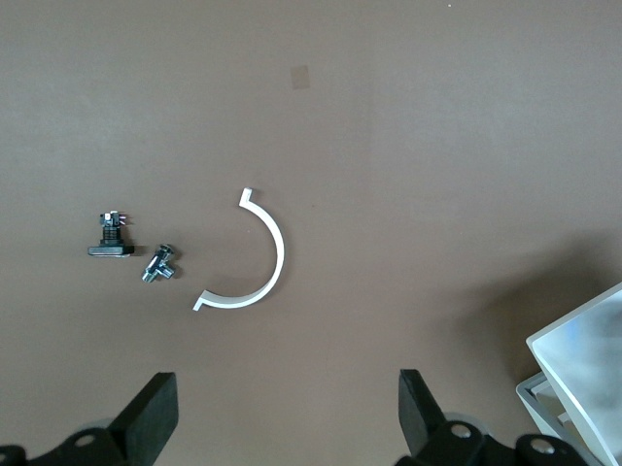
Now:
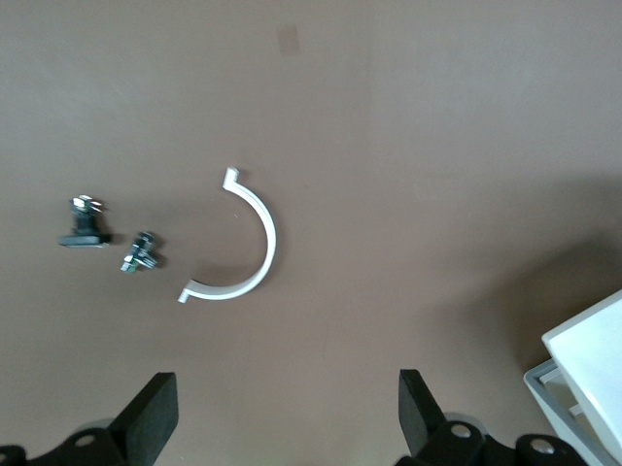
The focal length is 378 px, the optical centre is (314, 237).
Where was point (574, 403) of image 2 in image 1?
[563, 411]
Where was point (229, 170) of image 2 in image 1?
[244, 190]
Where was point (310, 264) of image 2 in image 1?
[315, 277]
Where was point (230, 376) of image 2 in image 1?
[238, 383]
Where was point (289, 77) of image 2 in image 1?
[299, 109]
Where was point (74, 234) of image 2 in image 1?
[101, 245]
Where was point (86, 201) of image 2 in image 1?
[113, 215]
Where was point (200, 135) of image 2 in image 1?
[220, 158]
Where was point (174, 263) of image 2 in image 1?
[190, 274]
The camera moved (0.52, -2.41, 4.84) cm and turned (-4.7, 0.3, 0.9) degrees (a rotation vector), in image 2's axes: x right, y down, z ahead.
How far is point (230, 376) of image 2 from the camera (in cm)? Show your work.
Match in image 1: (238, 383)
Lens distortion: small
With the camera's turn undone = (238, 383) rotated by (4.7, -0.3, -0.9) degrees = (240, 350)
Parallax in y = 350 − 376 = -26 px
Pixels from centre = 350 − 237 = 113 px
Depth = (focal length × move down − pixels from centre × move ahead) ÷ parallax = (378 × (-2.41) − 113 × 4.84) ÷ (-26) = (-910.98 − 546.92) ÷ (-26) = -1457.9 ÷ (-26) = 56.1 cm
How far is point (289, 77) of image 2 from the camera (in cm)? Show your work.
Match in image 1: (299, 109)
Lens distortion: small
With the camera's turn undone = (299, 109) rotated by (4.7, -0.3, -0.9) degrees = (294, 74)
Parallax in x = 294 − 289 = 5 px, too small to triangulate
Depth by eye ≈ 45.5 cm
